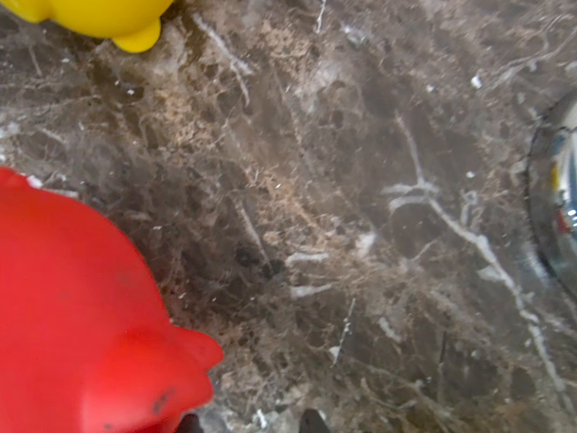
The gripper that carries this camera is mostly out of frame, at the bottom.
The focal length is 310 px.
- wrist view, fingers at the yellow piggy bank seen at [105, 4], up or down?
- Up.
- Looking down the gripper's axis, how far ahead of the tips is the yellow piggy bank seen at [105, 4], in centimetres?
- Approximately 10.0 cm.
- is the yellow piggy bank seen at [105, 4] more right than the gripper fingers
True or false?
- False.
- From the gripper's perspective, how far above or below its aim is the red piggy bank seen at [3, 373], in centimetres?
- Up by 3.7 cm.
- Does the red piggy bank seen at [3, 373] appear on the left or right relative to the tool tip?
- Left.
